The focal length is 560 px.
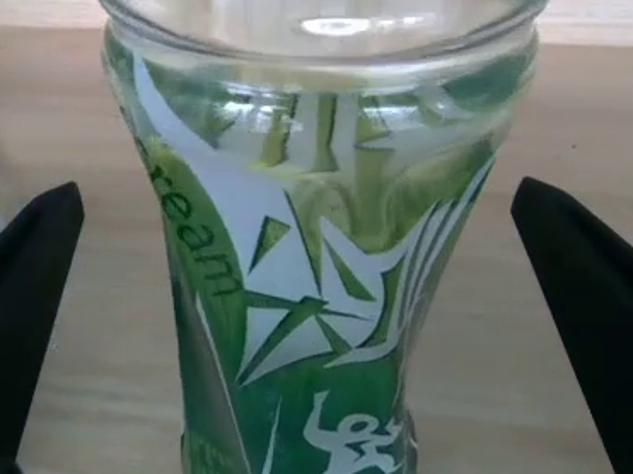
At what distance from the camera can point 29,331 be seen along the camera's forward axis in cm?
9.1

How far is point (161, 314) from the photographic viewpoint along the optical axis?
0.250 metres

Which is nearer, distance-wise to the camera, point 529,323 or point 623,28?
point 529,323

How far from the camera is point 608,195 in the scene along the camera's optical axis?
329 mm

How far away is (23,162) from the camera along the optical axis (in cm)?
33.5

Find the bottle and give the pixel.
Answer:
(313, 256)

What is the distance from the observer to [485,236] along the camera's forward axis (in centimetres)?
29.8

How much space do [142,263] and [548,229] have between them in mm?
208

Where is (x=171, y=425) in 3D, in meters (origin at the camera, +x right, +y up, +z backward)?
(-0.055, -0.071, -0.210)

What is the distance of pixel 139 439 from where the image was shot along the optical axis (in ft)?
0.673

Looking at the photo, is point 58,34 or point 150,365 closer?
point 150,365

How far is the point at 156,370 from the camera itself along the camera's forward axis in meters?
0.228

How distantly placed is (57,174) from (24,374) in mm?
268

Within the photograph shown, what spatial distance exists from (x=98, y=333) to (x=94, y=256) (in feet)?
0.166

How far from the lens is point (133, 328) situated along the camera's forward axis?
0.799ft

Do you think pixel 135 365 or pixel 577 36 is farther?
pixel 577 36

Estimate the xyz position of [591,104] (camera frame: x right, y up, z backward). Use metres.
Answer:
(0.187, 0.091, -0.405)

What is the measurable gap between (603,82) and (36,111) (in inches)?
16.13
